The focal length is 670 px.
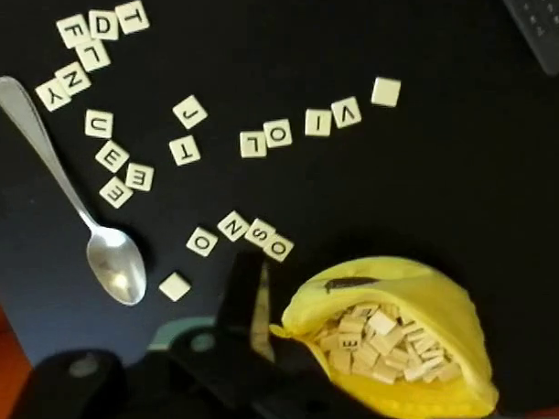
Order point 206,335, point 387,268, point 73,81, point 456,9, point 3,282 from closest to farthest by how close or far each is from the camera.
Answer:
point 206,335 < point 456,9 < point 73,81 < point 387,268 < point 3,282

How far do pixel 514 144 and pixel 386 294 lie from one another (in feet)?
0.489

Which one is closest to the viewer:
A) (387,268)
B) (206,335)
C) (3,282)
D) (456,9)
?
(206,335)

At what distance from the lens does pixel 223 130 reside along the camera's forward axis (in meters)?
0.499

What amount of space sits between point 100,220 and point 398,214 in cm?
23.2

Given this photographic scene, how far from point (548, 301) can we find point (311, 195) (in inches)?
8.73

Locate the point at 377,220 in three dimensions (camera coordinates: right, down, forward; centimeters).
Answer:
(7.8, 0.8, 52.5)

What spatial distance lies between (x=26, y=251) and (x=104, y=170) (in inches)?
3.81

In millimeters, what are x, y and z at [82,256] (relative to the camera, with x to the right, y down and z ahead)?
(-155, 37, 546)

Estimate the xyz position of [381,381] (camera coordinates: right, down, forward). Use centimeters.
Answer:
(8.6, 14.3, 56.0)

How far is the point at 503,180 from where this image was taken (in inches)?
20.00

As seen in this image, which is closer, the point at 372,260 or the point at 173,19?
the point at 173,19

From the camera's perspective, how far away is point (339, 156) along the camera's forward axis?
0.505m

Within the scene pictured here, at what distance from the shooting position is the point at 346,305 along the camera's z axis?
20.09 inches

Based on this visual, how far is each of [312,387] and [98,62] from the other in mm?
427

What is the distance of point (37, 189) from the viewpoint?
523 millimetres

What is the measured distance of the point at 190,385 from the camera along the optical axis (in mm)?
109

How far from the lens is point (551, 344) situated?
1.866 feet

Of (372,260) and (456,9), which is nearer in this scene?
(456,9)

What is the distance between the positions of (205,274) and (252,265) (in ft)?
1.331

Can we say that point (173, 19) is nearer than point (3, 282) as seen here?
Yes

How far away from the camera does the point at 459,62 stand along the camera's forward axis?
0.472 meters

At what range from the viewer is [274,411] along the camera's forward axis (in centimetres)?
9.1
